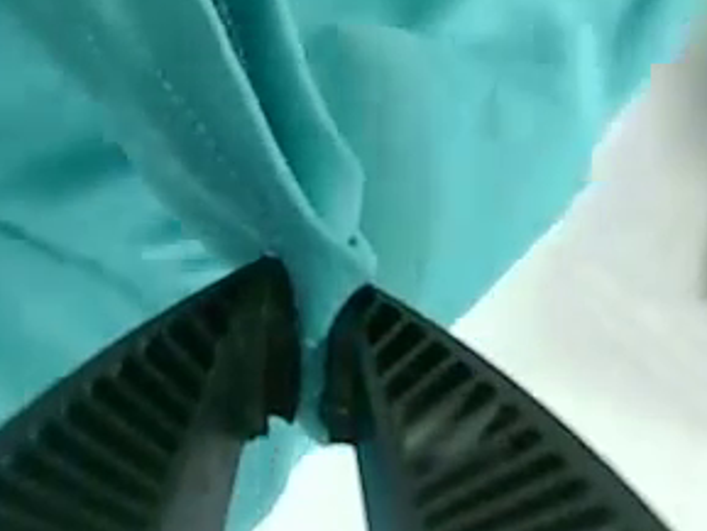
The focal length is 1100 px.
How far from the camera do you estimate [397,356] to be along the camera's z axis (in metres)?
0.119

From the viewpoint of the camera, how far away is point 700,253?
0.813 ft

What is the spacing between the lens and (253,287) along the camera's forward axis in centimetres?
12.8

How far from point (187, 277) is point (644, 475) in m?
0.111

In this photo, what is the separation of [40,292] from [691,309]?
0.140m

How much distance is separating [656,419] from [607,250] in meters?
0.039

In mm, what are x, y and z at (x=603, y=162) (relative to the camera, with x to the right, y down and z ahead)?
(55, -23, 242)

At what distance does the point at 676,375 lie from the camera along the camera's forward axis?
250mm

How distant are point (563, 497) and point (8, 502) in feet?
0.151

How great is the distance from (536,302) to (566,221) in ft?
0.062

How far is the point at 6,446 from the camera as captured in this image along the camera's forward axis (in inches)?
3.95

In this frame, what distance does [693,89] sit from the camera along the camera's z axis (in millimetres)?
243

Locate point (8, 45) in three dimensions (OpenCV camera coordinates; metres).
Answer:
(-0.066, -0.042, 0.210)

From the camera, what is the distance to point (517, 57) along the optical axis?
20.5cm

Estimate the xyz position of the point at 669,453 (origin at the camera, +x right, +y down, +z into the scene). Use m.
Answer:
(0.070, 0.042, 0.252)

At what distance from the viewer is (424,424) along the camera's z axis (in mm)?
105

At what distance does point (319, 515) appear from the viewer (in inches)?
9.51
